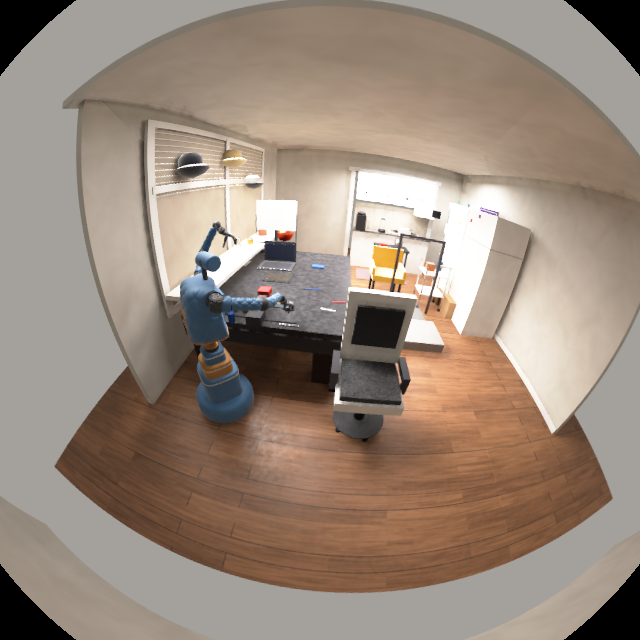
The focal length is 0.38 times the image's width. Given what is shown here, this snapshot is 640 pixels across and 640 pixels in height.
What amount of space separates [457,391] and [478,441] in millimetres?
712

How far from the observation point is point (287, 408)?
2223mm

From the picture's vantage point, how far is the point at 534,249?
8.140 feet

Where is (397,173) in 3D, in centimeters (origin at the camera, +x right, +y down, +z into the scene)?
(180.1, -340.4, 473.1)

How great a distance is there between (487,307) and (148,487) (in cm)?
472.5

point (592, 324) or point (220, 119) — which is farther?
point (220, 119)

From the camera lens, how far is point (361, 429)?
1.976 meters

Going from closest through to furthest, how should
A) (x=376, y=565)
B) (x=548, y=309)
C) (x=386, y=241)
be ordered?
(x=376, y=565) → (x=548, y=309) → (x=386, y=241)

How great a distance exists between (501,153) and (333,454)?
3.780m

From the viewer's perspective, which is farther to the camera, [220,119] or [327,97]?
[220,119]

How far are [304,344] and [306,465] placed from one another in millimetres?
1033

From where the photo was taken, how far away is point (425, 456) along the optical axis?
1793 millimetres

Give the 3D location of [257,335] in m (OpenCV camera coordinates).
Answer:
(-0.549, 0.136, 2.080)

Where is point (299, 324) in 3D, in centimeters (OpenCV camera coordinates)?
(-17.8, 3.9, 210.4)

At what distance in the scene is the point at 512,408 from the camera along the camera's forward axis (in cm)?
217.8

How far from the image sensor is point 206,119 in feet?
6.248

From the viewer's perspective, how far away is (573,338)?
1.724m

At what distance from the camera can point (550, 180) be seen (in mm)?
1865

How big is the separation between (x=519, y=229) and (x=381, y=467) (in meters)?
3.528

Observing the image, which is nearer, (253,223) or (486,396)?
(486,396)

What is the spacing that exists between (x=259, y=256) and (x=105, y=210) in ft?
8.443

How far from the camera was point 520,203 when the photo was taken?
267.3cm

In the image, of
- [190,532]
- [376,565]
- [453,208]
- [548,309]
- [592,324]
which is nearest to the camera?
[376,565]
